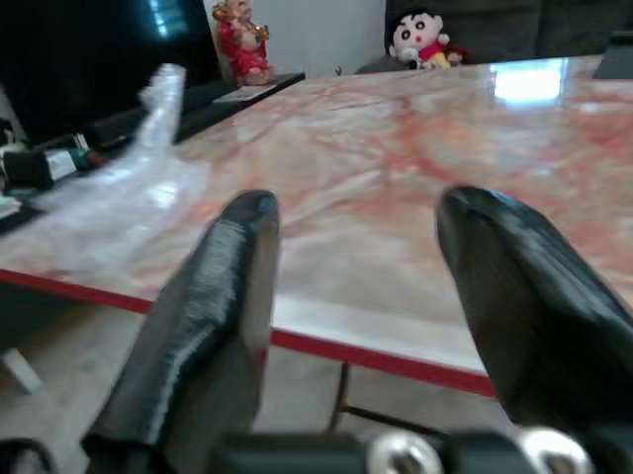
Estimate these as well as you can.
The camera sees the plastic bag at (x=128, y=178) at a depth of 14.8 inches.
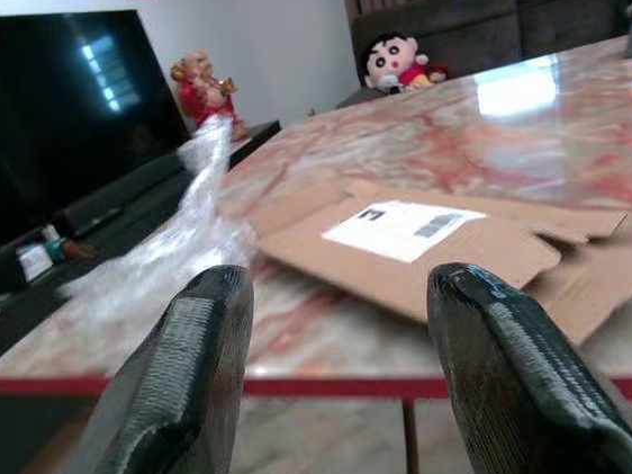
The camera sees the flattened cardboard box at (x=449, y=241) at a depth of 12.7 inches.
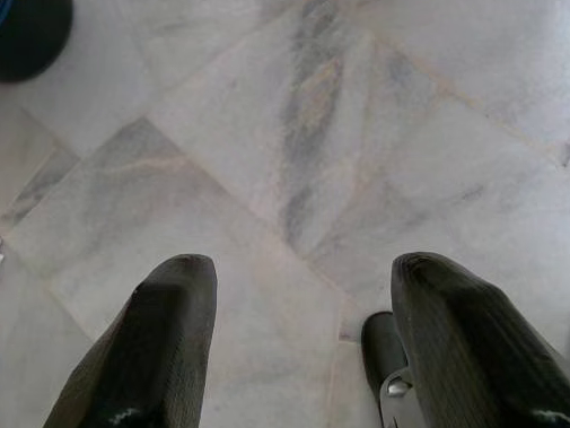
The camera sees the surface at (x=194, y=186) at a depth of 28.4 inches.
